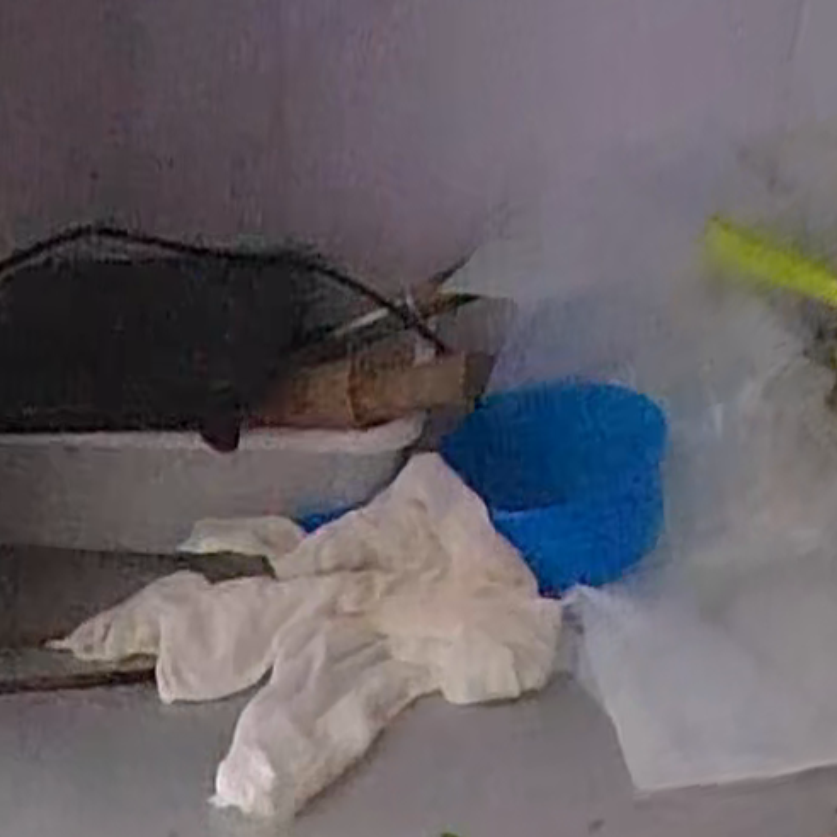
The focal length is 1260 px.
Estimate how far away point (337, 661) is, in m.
0.780
